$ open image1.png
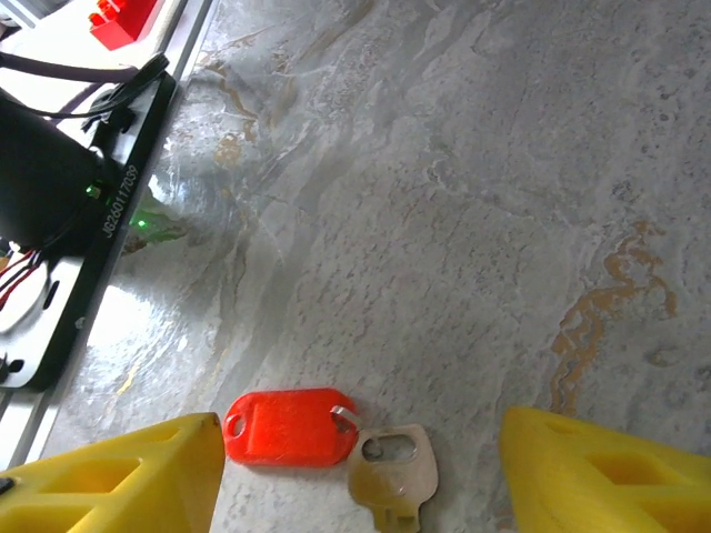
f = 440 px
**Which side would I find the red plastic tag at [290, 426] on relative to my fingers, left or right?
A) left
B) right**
A)

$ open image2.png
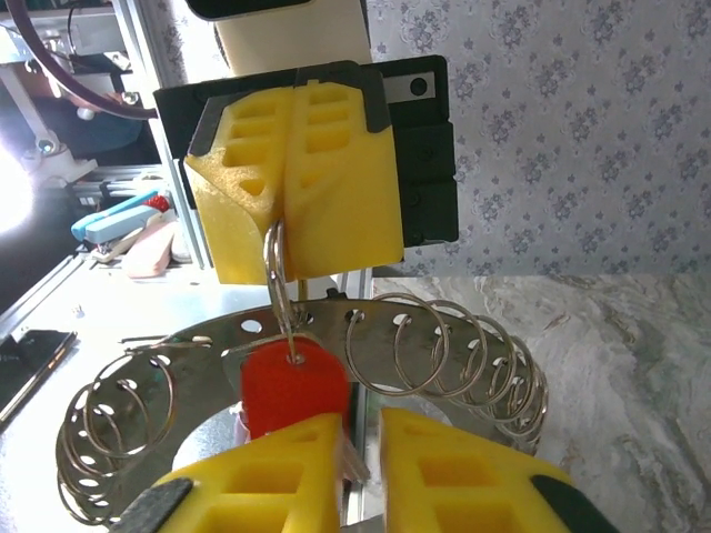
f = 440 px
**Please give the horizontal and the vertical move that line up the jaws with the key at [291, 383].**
1.7cm left / 0.3cm up

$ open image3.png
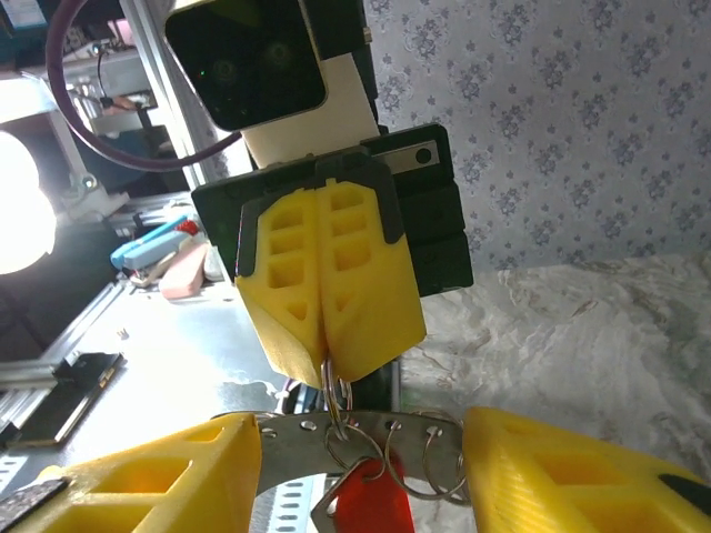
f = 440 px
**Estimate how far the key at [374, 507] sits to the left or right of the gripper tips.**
0.4cm right

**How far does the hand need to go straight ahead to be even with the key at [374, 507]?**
1.0cm

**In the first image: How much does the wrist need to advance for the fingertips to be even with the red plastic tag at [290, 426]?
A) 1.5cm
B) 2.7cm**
B)

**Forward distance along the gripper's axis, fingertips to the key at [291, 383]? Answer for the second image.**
1.2cm

